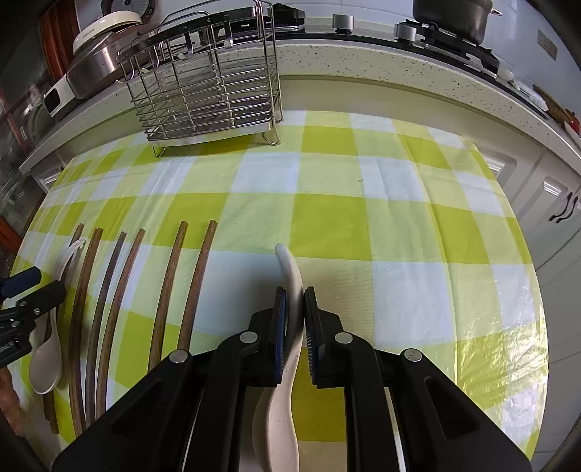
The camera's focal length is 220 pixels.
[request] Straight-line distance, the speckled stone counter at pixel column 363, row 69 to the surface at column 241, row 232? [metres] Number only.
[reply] 0.220
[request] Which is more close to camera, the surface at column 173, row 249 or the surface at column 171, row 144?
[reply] surface at column 173, row 249
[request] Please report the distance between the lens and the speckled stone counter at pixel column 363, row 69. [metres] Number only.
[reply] 0.186
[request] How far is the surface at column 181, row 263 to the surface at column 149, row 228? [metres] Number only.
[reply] 0.058
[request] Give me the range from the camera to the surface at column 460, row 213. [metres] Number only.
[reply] 0.162
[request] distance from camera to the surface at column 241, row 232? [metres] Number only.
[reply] 0.163
